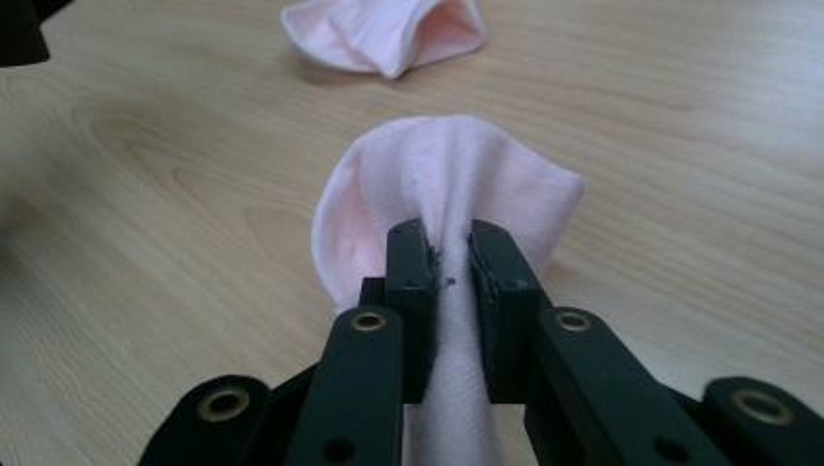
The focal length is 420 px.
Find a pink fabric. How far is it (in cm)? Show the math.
Pixel: (368, 35)
Opposite edges: (292, 38), (482, 38)
Apparent size = 482 - 292 = 190 px
Actual size ~ 10.0 cm
Distance from the camera = focal length * actual size / apparent size = 420 * 10.0 / 190 = 22.1 cm
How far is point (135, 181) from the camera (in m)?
0.221
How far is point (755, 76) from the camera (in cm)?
17.4
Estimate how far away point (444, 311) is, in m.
0.085
